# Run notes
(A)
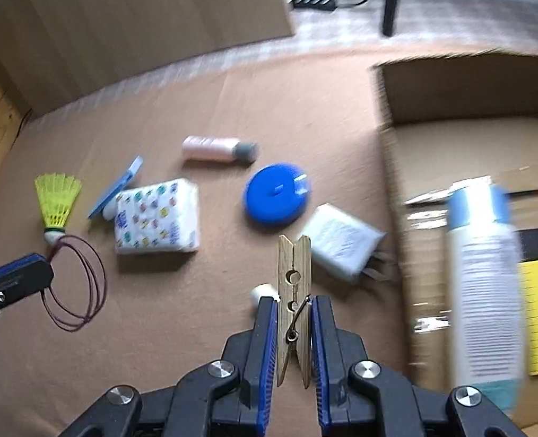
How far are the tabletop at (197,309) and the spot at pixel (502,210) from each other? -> about 8.8 inches
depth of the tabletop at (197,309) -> about 9.3 inches
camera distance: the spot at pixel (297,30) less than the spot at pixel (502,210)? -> no
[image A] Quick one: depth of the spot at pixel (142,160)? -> about 13.2 inches
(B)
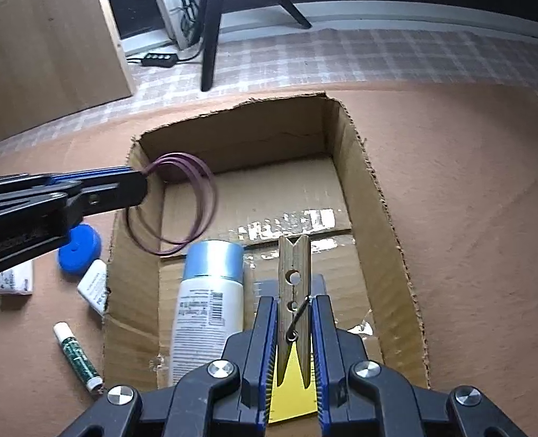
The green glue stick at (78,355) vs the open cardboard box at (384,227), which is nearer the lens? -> the open cardboard box
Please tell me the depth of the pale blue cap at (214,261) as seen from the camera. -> about 8.4 inches
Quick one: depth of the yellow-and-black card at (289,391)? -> about 7.3 inches
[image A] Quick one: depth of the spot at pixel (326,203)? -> about 9.5 inches
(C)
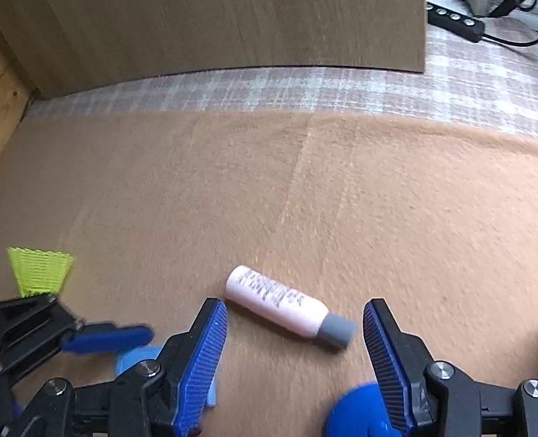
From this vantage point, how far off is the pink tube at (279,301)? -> about 6.2 inches
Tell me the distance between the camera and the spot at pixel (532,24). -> about 7.4 inches
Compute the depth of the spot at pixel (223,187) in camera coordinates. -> about 8.7 inches
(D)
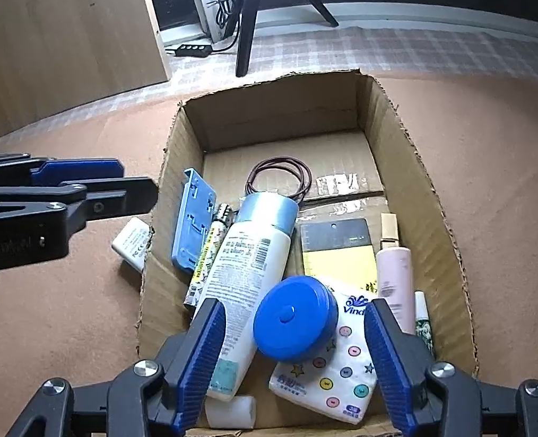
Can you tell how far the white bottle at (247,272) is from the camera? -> about 7.9 inches
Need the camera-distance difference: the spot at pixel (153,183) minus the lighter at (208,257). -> about -2.4 inches
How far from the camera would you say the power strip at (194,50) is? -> about 17.8 inches
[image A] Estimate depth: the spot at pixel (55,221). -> about 12.5 inches
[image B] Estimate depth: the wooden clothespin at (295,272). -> about 5.1 inches
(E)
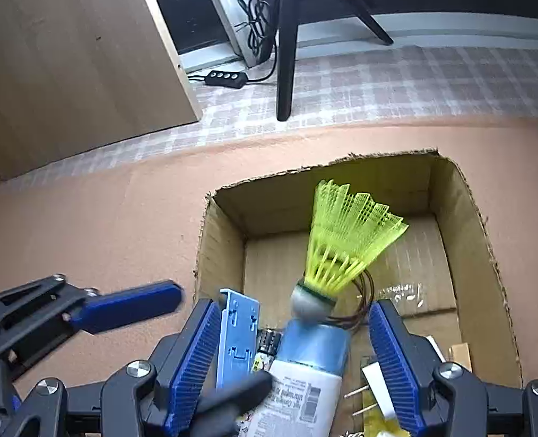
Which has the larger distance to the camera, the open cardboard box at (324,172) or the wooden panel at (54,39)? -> the wooden panel
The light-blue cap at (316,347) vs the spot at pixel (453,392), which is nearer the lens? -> the spot at pixel (453,392)
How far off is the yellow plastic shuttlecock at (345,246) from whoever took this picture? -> about 7.4 inches
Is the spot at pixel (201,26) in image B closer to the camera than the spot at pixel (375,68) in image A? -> no
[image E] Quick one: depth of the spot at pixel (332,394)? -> about 6.6 inches
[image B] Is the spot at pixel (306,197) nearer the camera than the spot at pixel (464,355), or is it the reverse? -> the spot at pixel (464,355)
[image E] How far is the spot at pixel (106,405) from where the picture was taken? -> about 2.4 inches
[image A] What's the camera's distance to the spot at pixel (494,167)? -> about 7.9 inches
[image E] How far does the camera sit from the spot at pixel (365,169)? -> about 8.1 inches
